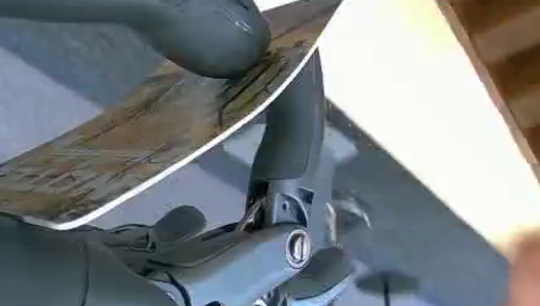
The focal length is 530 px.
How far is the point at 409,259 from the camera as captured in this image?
7.306 feet

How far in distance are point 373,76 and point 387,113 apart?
0.039 metres

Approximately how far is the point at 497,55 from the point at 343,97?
0.157 meters

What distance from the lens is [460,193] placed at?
1.359ft

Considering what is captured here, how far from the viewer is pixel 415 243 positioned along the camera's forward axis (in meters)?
2.101

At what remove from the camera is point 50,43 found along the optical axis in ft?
4.434

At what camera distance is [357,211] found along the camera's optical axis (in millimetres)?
1912

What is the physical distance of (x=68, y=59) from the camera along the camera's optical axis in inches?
54.80

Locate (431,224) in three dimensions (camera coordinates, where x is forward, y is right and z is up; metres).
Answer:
(1.971, 0.583, -0.257)

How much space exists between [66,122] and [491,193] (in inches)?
55.81

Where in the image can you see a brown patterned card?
(154, 125)

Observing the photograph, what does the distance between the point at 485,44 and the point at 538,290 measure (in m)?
0.359

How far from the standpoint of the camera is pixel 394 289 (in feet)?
8.096

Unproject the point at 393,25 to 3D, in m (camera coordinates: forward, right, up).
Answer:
(0.270, 0.062, 0.065)

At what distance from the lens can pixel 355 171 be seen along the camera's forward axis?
172.6 centimetres
